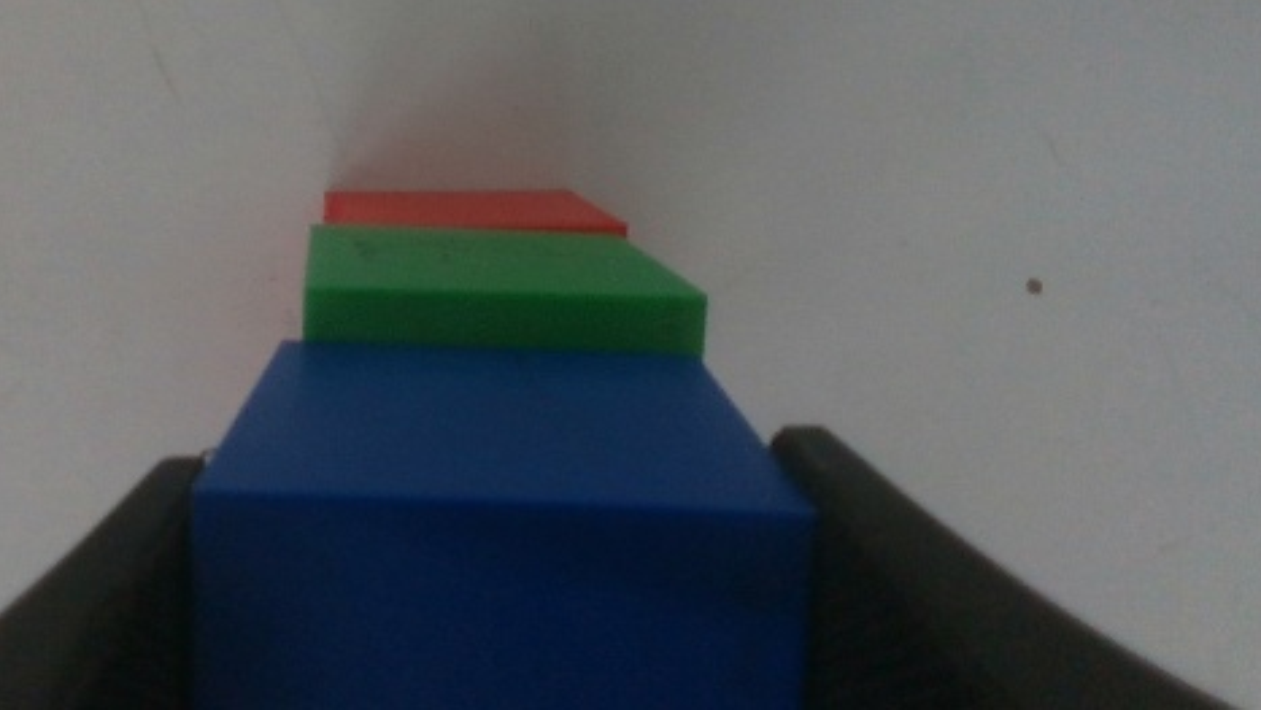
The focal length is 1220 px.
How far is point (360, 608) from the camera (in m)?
0.105
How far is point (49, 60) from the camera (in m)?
0.236
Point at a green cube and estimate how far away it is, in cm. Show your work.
Pixel: (414, 287)
Edges: (305, 282), (702, 296)
Apparent size = √((702 − 305)² + (296 − 282)²) = 397 px
Actual size ≈ 5.5 cm
Depth = focal length × actual size ÷ apparent size = 1220 × 5.5 ÷ 397 = 16.9 cm
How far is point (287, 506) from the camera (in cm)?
10.4
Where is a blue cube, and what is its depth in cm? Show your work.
Pixel: (503, 522)
Edges: (193, 526), (811, 526)
Apparent size = 811 − 193 = 618 px
Actual size ≈ 5.2 cm
Depth = focal length × actual size ÷ apparent size = 1220 × 5.2 ÷ 618 = 10.3 cm
